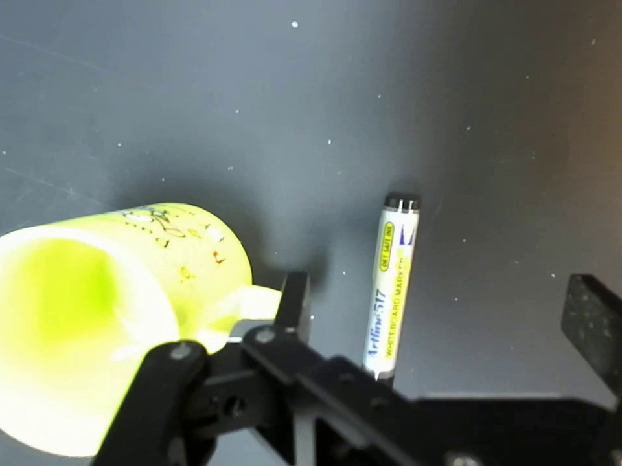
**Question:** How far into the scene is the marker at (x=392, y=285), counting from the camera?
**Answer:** Depth: 0.240 metres.

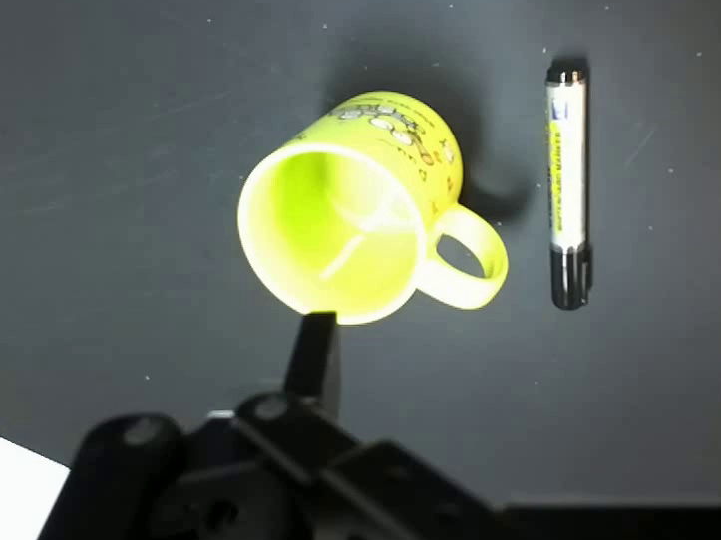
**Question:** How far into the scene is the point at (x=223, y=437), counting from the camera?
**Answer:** Depth: 0.117 metres.

